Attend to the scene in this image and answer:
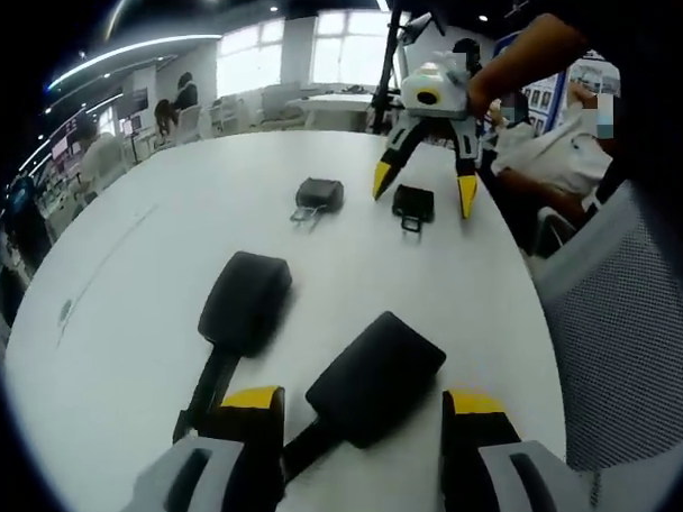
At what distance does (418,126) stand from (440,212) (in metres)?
0.12

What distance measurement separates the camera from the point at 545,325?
0.17 metres

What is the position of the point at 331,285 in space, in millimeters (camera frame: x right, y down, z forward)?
(-8, 25, 201)

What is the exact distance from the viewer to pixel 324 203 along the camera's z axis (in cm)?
27.5

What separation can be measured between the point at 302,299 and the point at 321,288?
1.9 centimetres

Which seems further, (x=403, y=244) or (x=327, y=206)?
(x=327, y=206)

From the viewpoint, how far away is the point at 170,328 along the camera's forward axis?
16.1cm

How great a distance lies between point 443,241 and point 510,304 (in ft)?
0.34

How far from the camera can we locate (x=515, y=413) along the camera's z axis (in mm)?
111

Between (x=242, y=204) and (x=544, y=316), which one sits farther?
(x=242, y=204)

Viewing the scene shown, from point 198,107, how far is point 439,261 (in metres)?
3.47

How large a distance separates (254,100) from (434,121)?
3.46 meters

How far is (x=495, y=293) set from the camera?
196mm

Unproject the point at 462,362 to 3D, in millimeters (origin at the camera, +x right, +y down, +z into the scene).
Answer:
(89, 77, 147)

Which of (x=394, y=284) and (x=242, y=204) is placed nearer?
(x=394, y=284)

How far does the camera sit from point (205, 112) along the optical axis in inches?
94.87

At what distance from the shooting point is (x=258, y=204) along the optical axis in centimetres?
29.9

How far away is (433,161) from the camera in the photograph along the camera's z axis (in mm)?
461

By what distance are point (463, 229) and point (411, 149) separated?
12.3 cm

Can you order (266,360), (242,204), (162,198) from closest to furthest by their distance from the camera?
(266,360) < (242,204) < (162,198)

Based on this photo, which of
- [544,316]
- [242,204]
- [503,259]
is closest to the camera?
[544,316]

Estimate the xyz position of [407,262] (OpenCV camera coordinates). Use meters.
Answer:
(0.063, 0.005, 0.224)

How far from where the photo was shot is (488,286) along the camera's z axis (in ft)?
0.67
